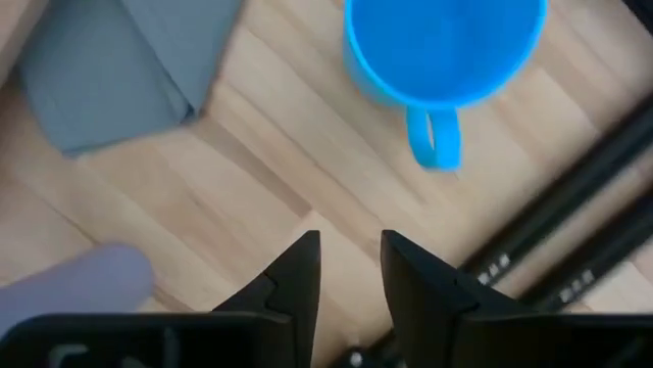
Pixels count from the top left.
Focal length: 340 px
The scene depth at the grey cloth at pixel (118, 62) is 23 centimetres.
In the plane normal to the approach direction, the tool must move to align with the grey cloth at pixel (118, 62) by 15 centimetres to the left and 6 centimetres up.
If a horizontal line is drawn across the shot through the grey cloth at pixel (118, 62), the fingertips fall below it.
